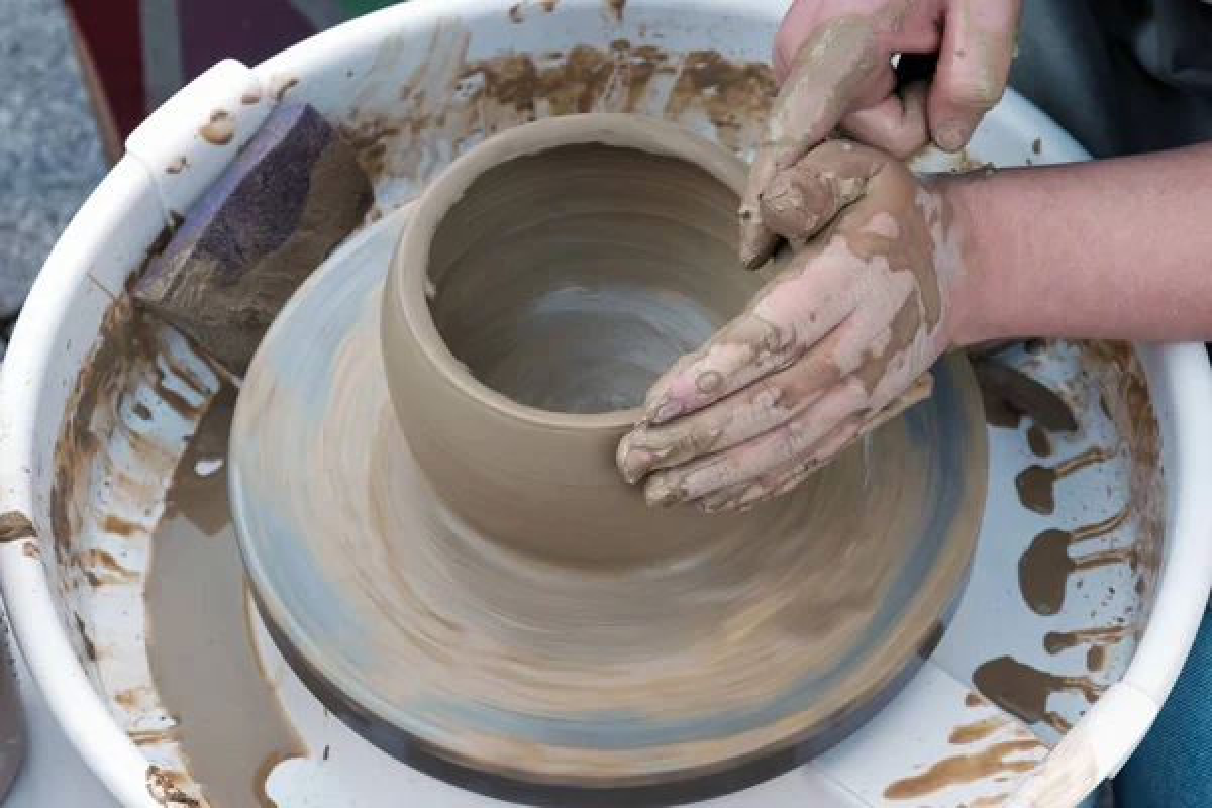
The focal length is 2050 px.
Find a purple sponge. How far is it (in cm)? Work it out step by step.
Position in the image: (257, 235)
Edges: (182, 332), (336, 132)
Size in the image = sqrt((336 - 182)^2 + (332 - 132)^2) = 252 px
Actual size ≈ 10.8 cm
Distance from the camera = focal length * actual size / size in the image = 2050 * 10.8 / 252 = 87.9 cm
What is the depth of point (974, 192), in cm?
77.5
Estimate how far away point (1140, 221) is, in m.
0.777
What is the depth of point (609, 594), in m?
0.742
